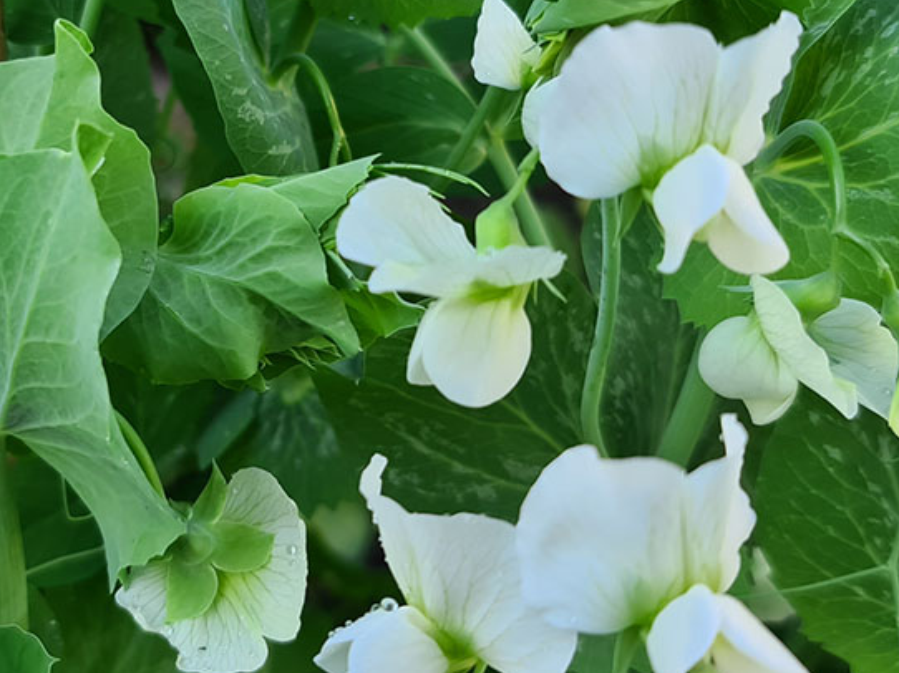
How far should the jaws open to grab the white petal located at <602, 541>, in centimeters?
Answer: 2.2 centimeters.
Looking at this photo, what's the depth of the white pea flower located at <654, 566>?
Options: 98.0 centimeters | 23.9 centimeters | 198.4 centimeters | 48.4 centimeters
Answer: 23.9 centimeters
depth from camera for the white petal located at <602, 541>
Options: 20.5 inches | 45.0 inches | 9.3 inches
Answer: 9.3 inches
